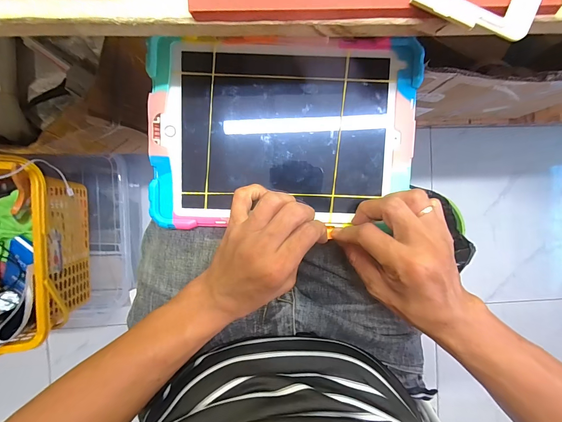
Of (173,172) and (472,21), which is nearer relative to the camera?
(472,21)

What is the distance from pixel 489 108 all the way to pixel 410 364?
1.989 feet

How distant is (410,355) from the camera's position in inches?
13.68

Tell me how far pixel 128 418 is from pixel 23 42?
0.671m

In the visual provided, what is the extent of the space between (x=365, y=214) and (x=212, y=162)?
0.154 meters

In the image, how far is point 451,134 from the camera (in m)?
0.912

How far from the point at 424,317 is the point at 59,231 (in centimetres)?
68.3

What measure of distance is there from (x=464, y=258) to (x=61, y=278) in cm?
89.6

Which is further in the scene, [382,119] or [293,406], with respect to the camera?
[382,119]

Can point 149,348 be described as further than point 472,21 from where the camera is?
Yes

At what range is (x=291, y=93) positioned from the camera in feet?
0.937

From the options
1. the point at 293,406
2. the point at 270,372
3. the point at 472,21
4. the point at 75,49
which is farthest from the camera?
the point at 75,49

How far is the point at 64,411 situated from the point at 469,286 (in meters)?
1.092

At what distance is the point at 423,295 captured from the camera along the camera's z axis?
241 millimetres

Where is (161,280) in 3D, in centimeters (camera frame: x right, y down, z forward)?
(-12.9, 7.5, 32.3)

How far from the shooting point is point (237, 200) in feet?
0.897

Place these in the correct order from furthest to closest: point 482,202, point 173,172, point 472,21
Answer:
point 482,202 → point 173,172 → point 472,21

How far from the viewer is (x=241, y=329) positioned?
0.318 metres

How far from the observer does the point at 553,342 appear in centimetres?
98.1

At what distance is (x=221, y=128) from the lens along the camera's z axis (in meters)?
0.287

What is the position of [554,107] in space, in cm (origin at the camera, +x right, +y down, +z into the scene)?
(68.1, -25.8, 74.5)

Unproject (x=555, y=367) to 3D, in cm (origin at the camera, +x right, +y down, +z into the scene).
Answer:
(23.2, 13.3, 25.2)

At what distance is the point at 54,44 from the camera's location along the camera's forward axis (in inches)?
22.35
